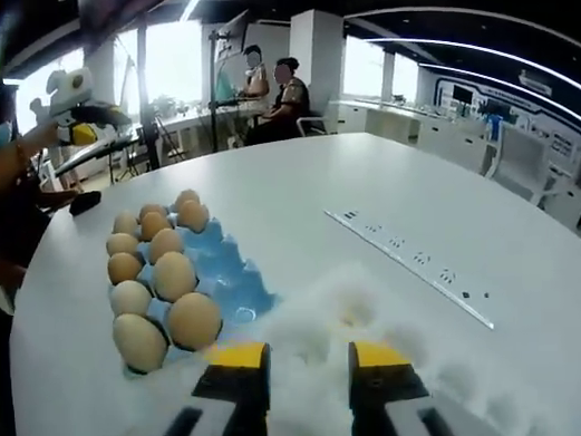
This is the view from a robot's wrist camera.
### How far away does the blue egg tray near (234, 282) sit from the point where this was shot?
19.8 centimeters

### The long white power strip near (407, 262) — depth?
24.7 centimeters

### Measure how far the long white power strip near (407, 262) and point (153, 136) are from each other.
83.8 centimeters

### distance from camera to the round table near (318, 182)?
44.9 centimeters

### Estimate, in the real 3D scene, the distance from the blue egg tray near (234, 282) to the round table near (318, 182).
29.9 centimeters

